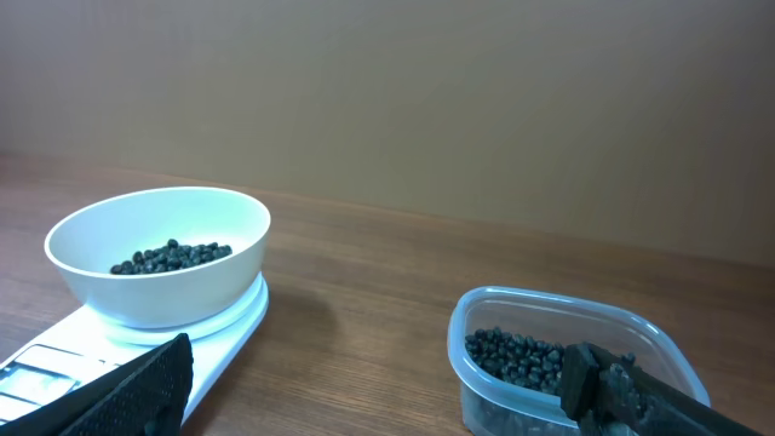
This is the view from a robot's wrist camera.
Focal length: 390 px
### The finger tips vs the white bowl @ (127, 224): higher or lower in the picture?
lower

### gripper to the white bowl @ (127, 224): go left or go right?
left

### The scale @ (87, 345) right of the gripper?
no

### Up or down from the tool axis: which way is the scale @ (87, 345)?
down

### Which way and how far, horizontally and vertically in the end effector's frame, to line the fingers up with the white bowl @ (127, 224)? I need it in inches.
9.7 inches to the left, 3.6 inches down

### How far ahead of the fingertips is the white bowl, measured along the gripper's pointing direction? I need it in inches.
10.4 inches

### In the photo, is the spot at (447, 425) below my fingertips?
yes

